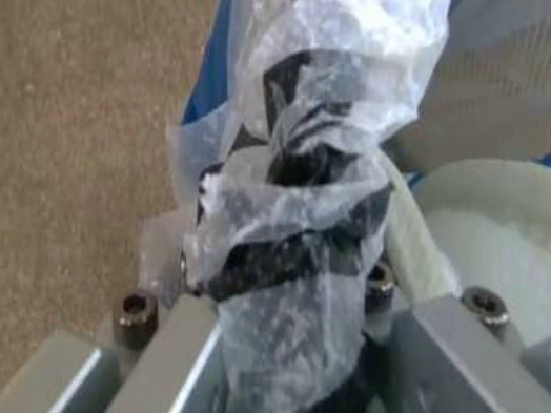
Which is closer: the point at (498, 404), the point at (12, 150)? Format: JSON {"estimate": "point at (498, 404)"}
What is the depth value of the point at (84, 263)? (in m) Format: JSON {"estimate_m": 0.361}
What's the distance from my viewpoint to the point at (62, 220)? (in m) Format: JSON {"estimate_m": 0.365}
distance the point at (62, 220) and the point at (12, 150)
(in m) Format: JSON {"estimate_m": 0.058}
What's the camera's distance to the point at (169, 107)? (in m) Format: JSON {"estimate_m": 0.422}
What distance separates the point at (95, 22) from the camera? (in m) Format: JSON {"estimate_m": 0.427}
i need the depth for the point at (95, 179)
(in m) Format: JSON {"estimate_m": 0.382}
